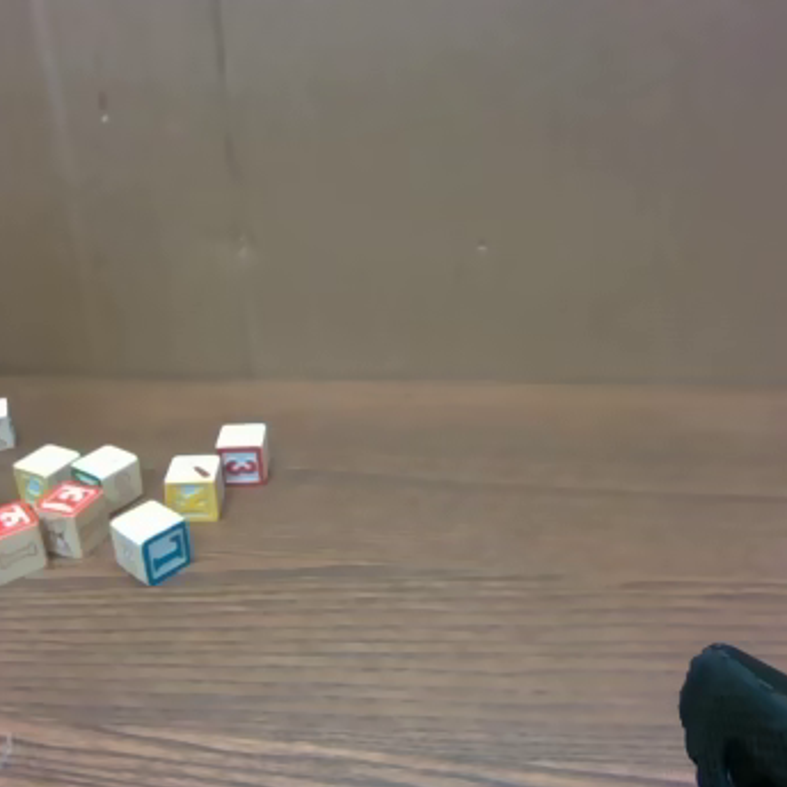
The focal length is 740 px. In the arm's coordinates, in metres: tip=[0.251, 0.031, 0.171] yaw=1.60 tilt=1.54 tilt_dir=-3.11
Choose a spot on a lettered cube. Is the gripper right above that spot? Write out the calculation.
Lettered cube: pixel (74, 504)
Going straight down, the gripper lands: below the image
Error right in the image ≈ -0.156 m
Error up in the image ≈ 0.285 m
Image right, in the arm's axes = (cos(yaw), sin(yaw)) = (cos(1.60), sin(1.60)) = (-0.029, 1.000)
Image up, in the arm's axes = (-sin(yaw), cos(yaw)) = (-1.000, -0.029)
Move = error right · image right + error up · image up = -0.156 · (-0.029, 1.000) + 0.285 · (-1.000, -0.029) = (-0.280, -0.164) m
New position = tip + move = (0.251, 0.031) + (-0.280, -0.164) = (-0.029, -0.133) m
Distance to move = √((-0.280)² + (-0.164)²) = 0.324 m
Lined up (within 0.02 m)? 0.324 ≥ 0.02, so no
